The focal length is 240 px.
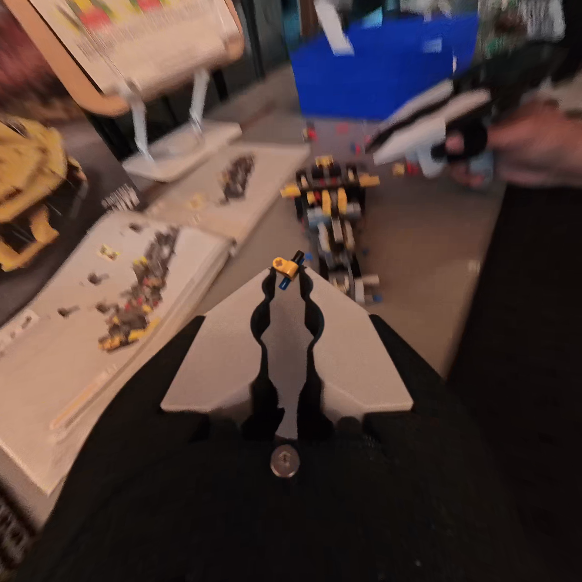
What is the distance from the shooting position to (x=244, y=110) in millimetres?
609

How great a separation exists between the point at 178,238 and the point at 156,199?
0.163 meters

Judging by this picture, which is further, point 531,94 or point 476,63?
point 476,63

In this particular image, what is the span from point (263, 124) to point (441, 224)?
1.471 feet

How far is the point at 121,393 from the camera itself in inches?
2.62

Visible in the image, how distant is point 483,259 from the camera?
254 mm

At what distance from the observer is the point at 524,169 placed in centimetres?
26.8

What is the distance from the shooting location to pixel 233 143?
1.636 feet

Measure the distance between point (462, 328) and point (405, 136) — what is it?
0.189 m

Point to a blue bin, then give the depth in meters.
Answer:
(378, 75), 0.415 meters

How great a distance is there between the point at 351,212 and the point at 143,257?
0.840 feet

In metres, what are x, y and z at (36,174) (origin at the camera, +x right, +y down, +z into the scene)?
(-0.292, -0.134, 0.280)

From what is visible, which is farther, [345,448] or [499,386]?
[499,386]

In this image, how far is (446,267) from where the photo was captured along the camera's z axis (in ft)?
0.834

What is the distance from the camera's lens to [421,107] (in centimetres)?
25.4

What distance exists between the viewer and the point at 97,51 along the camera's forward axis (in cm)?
31.6

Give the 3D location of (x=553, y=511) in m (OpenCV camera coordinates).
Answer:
(0.138, 0.116, 0.128)

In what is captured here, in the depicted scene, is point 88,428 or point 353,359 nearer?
point 353,359
